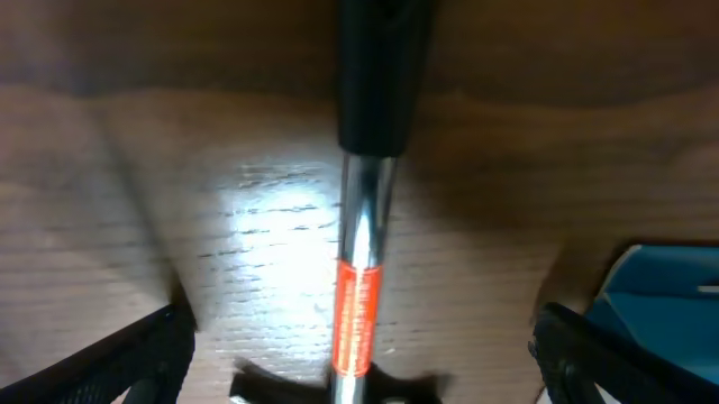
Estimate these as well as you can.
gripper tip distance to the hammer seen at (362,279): 24 millimeters
